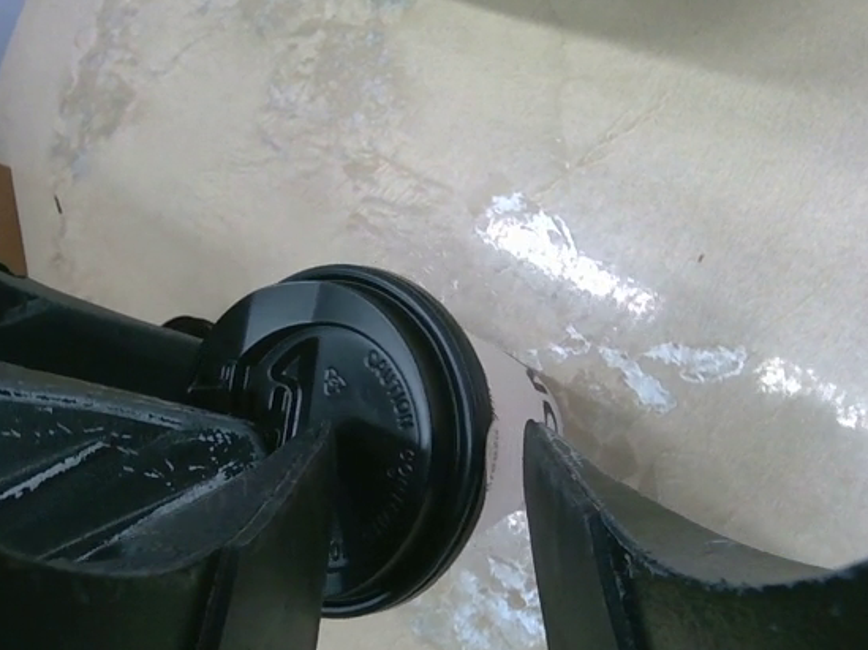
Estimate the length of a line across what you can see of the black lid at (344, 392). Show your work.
Actual size ≈ 7.8 cm
Endpoints: (278, 285), (450, 564)
Size in pixels = √((450 - 278)² + (564 - 285)²) = 328 px
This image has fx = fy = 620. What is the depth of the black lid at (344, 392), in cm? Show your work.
Distance = focal length · actual size / size in pixels = 620 · 7.8 / 328 = 14.7 cm
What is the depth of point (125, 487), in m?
0.146
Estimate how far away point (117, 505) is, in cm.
14.7
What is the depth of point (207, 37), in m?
0.368
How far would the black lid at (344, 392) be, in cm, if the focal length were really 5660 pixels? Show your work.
Distance = focal length · actual size / size in pixels = 5660 · 7.8 / 328 = 134.6 cm
